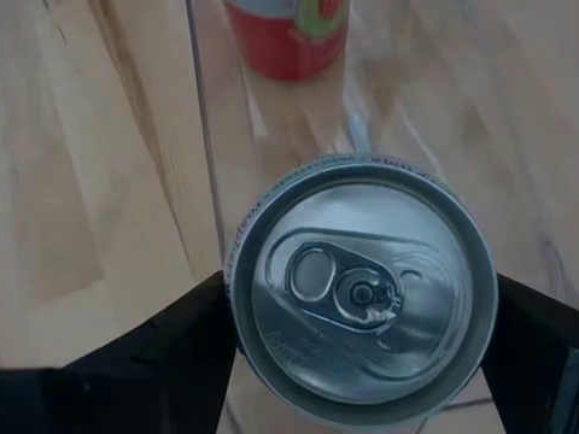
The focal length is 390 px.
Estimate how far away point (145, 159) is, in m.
0.225
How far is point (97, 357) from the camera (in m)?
0.061
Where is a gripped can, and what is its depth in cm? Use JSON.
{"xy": [361, 277], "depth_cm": 8.4}
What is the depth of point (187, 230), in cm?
21.5
